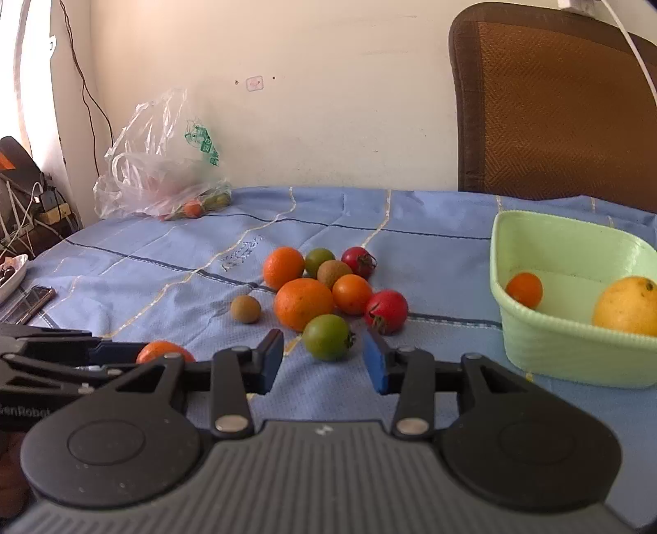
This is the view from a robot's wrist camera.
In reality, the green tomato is 2.9cm wide.
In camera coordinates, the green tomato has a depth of 17.0cm.
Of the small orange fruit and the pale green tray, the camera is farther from the small orange fruit.
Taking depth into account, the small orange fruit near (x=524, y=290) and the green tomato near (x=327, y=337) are 13.9cm apart.
